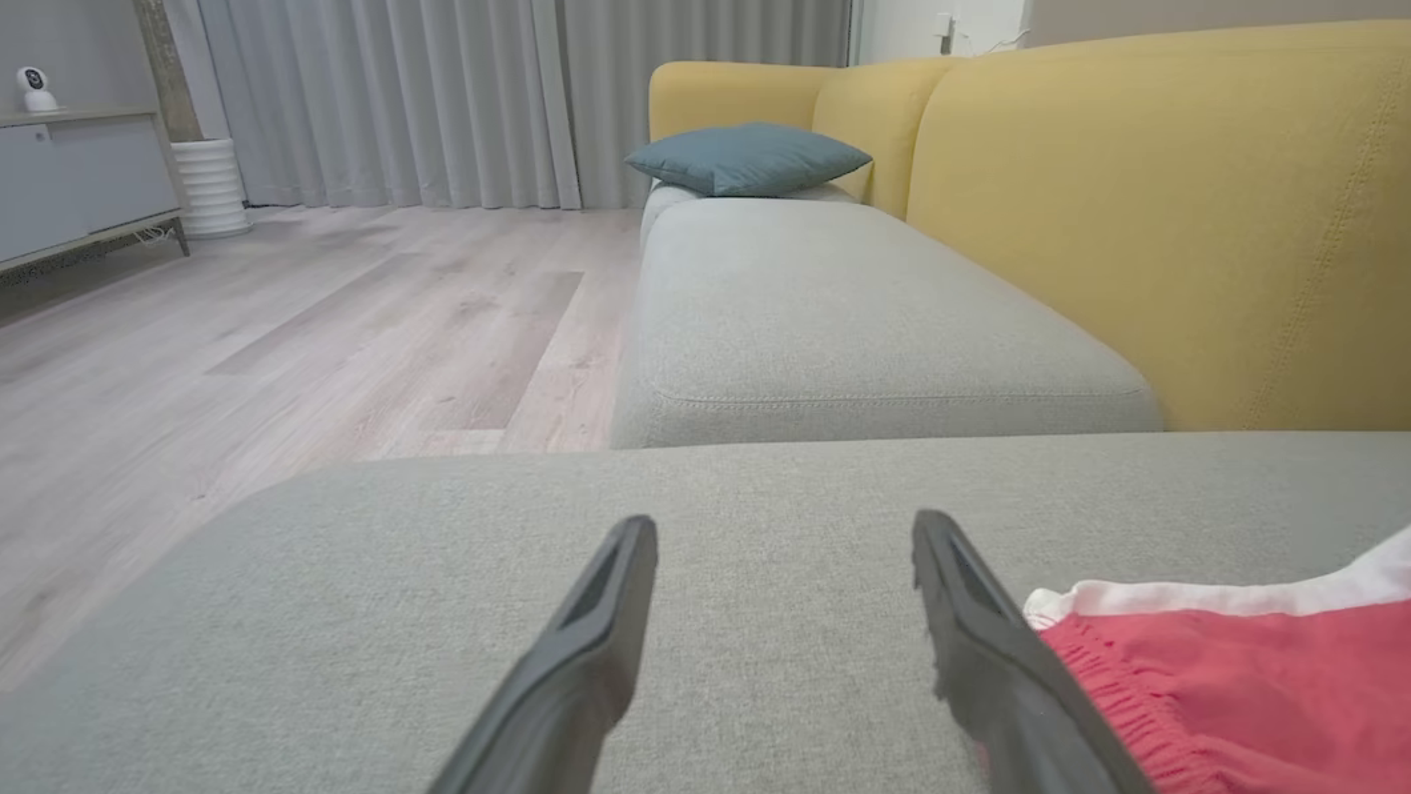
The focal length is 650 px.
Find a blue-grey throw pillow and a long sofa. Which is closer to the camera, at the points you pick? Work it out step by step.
Blue-grey throw pillow: at (746, 156), depth ≈ 156.6 cm
Long sofa: at (1258, 209), depth ≈ 59.3 cm
Compare the depths: 59.3 < 156.6
Answer: long sofa
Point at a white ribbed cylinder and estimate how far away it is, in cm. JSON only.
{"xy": [209, 184], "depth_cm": 248.7}
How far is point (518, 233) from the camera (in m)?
2.79
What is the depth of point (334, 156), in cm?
317.8
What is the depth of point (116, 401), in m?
1.26
